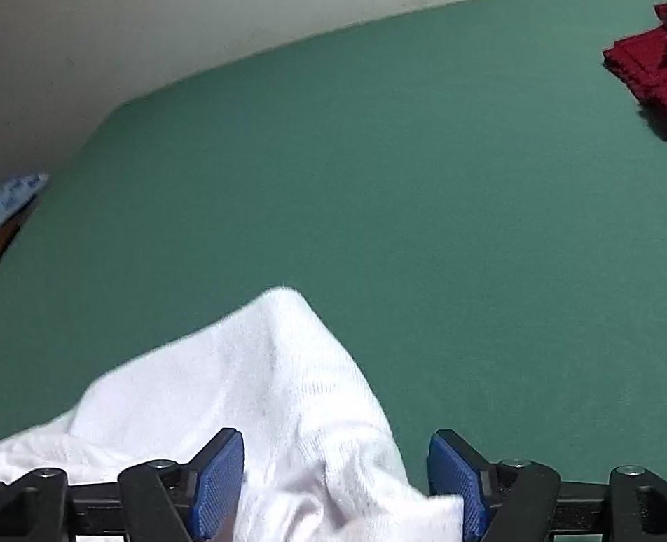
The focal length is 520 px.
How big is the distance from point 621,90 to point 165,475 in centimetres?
28.3

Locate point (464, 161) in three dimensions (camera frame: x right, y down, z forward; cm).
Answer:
(6.6, -5.7, 25.7)

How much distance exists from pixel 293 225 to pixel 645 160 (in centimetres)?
18.2

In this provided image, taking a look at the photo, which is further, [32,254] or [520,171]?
[32,254]

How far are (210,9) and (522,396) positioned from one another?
46.7cm

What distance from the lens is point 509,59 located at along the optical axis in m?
0.306

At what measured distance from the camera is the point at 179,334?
0.259m

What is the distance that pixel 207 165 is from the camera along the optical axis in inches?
14.49

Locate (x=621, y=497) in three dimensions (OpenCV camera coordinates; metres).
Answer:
(0.050, 0.038, 0.074)

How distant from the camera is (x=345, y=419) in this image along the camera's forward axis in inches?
5.76

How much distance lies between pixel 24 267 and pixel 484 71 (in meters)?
0.406

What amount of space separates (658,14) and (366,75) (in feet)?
0.686

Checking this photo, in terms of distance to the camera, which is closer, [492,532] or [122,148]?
[492,532]

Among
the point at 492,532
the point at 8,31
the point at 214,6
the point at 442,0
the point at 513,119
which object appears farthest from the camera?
the point at 8,31

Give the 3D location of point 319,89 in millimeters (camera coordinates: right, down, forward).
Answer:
(-11, -136, 375)

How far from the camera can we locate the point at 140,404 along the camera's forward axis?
0.187 metres

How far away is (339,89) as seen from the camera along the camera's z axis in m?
0.362

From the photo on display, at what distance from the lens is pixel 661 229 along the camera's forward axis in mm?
182

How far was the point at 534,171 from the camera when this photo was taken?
0.762 feet

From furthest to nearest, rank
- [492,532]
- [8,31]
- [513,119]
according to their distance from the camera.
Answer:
[8,31] > [513,119] > [492,532]

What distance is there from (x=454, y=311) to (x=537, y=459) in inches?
2.74

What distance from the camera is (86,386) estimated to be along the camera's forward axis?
0.871ft

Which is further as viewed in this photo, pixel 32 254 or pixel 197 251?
pixel 32 254
